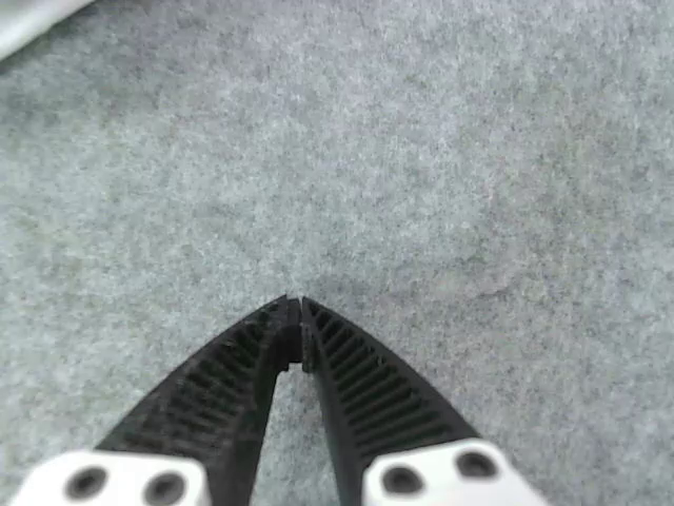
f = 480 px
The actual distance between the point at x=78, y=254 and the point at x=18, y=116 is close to 4.3 centimetres.
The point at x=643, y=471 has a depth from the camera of 14.8 centimetres.
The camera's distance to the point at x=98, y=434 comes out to 13.2 centimetres.
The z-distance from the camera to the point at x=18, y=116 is 13.5 centimetres.
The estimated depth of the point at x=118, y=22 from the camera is 14.0 centimetres.
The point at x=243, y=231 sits 14.0 centimetres from the camera.
